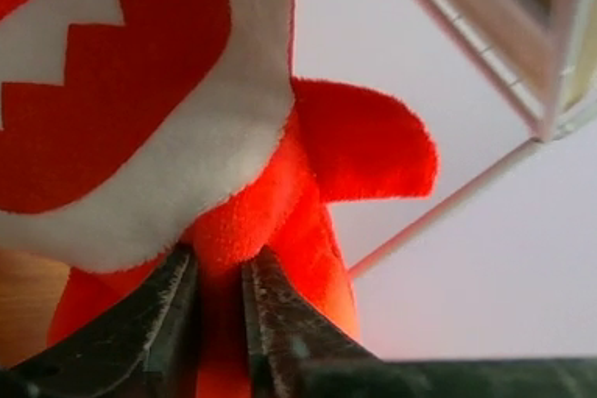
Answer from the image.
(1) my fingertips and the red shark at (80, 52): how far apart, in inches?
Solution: The gap is 2 inches.
